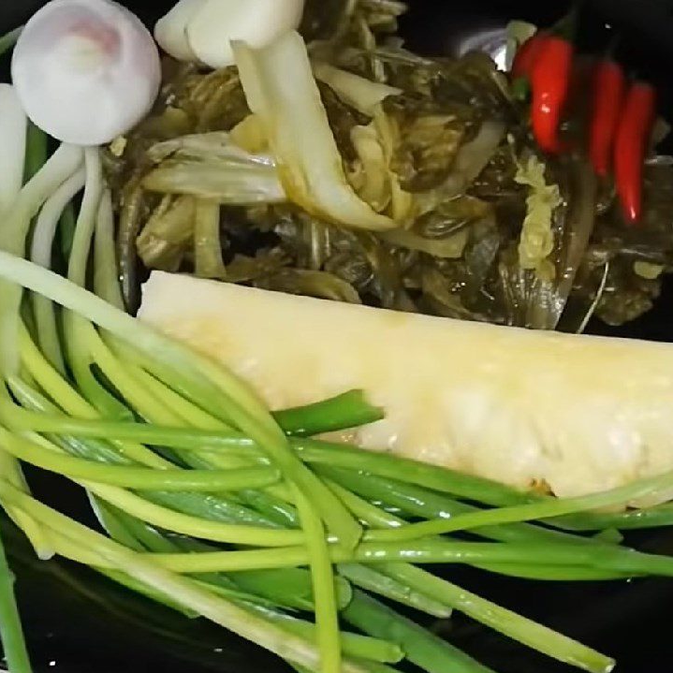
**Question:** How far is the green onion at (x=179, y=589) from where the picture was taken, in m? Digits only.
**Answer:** 0.481

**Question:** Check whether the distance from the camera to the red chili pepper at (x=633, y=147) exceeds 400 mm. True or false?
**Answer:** true

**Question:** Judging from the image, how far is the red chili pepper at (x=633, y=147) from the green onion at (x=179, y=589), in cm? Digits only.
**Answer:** 23.8

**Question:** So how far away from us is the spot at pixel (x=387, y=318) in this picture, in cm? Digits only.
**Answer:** 53.6

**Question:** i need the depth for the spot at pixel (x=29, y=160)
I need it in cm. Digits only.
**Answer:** 59.4

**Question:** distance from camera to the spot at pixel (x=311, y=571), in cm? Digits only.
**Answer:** 47.1

